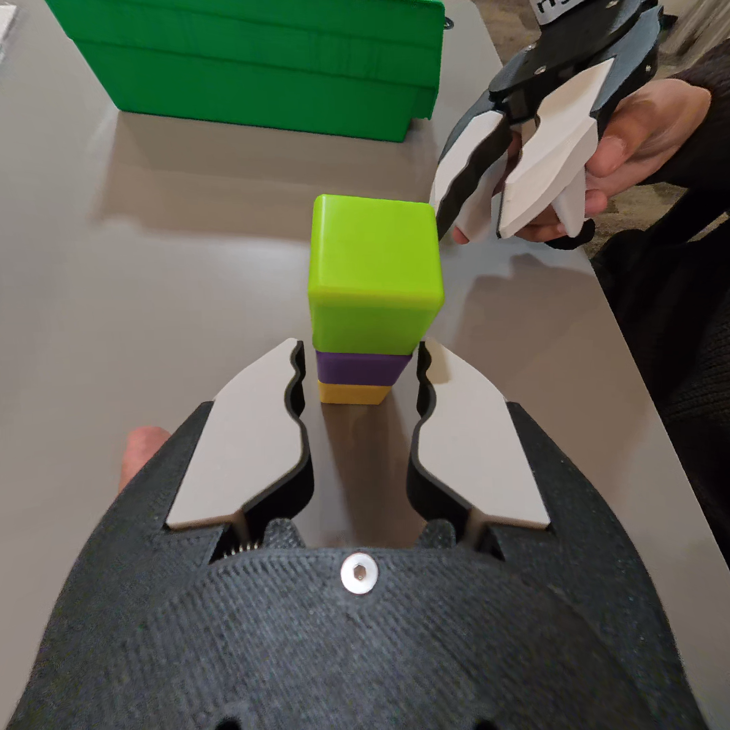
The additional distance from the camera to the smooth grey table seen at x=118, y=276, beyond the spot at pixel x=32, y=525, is 58 mm.
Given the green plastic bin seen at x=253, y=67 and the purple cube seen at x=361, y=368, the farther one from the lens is the green plastic bin.
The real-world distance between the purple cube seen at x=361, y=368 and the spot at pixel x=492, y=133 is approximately 156 mm.
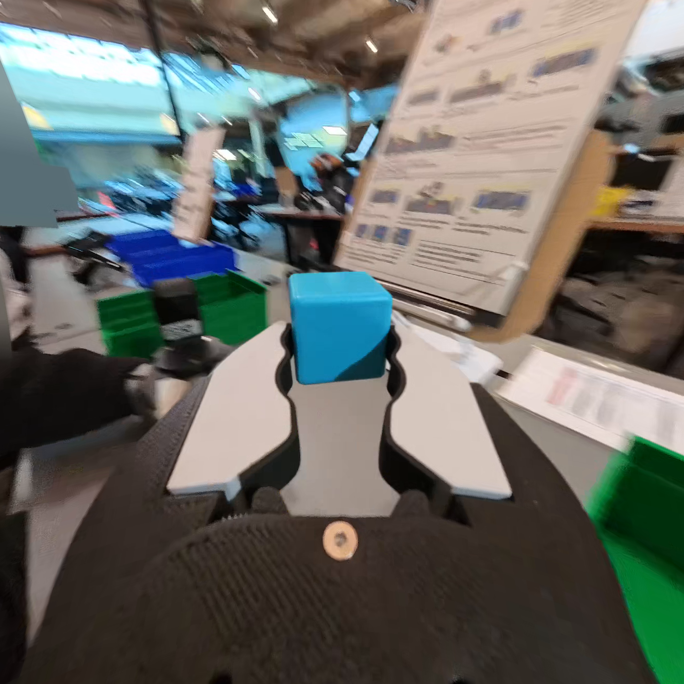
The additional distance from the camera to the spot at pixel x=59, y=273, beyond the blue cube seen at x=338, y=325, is 1055 mm.
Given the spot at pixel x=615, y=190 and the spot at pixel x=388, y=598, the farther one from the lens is the spot at pixel x=615, y=190.
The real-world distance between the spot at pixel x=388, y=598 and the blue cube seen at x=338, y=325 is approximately 87 mm.
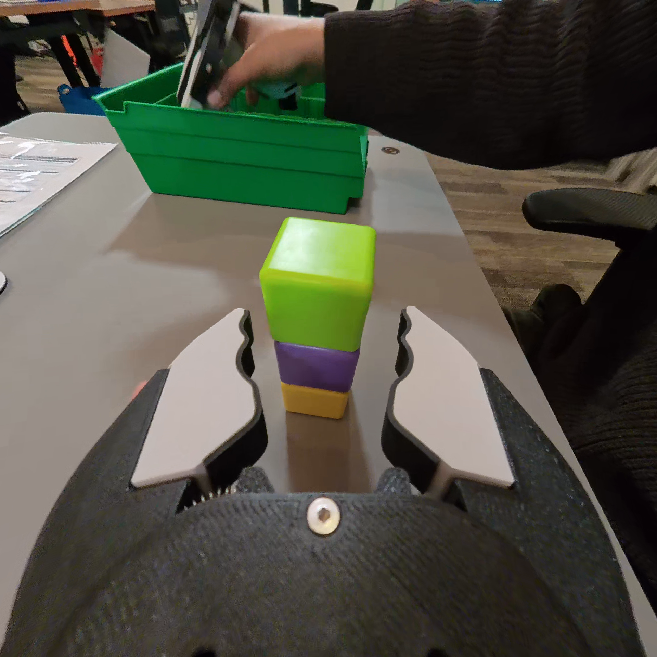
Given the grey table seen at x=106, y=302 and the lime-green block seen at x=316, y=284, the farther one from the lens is the grey table.
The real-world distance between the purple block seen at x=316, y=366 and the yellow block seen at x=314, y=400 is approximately 41 mm.
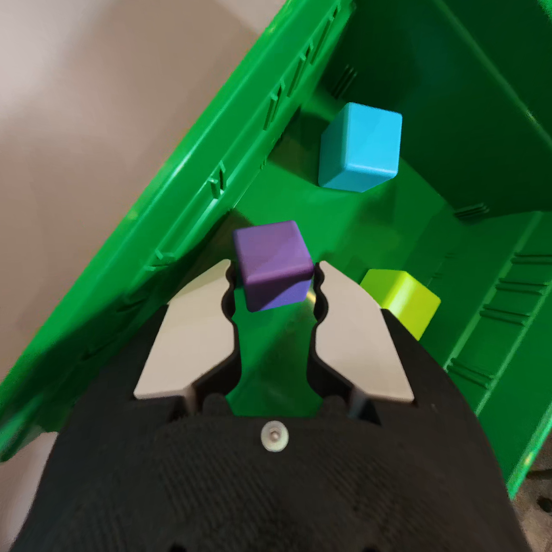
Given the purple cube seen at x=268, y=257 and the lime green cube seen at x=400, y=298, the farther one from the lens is the lime green cube.
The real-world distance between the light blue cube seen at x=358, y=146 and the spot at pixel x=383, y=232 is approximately 82 mm.
